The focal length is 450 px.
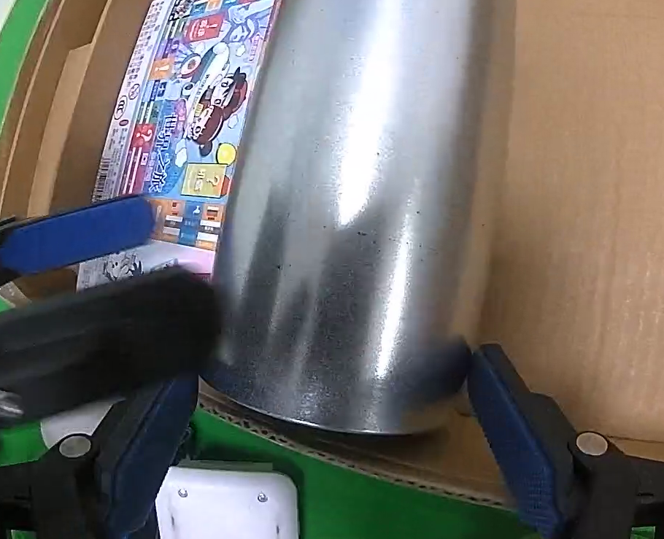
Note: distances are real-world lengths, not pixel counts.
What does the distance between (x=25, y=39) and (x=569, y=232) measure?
65.5 centimetres

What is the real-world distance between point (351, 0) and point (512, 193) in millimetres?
96

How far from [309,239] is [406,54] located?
0.049 metres

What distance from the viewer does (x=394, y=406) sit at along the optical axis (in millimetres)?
97

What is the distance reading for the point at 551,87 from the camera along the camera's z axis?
151 mm

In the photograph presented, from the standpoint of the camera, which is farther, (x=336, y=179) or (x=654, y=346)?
(x=654, y=346)

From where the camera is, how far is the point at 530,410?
0.086m

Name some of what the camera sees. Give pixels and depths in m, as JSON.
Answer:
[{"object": "green tabletop", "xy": [404, 530], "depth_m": 0.163}]

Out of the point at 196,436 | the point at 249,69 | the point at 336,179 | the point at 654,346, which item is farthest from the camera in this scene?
the point at 196,436

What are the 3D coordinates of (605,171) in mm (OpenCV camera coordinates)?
(101, -34, 140)

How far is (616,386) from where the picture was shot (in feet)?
0.433

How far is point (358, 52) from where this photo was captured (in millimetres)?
95

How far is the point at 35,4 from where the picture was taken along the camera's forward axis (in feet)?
1.477

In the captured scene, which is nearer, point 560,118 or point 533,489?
point 533,489

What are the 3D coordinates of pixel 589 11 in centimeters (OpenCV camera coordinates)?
(10.7, -10.4, 14.0)

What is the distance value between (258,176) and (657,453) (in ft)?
0.515

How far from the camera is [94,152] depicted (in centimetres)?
21.8

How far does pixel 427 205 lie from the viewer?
0.317 feet
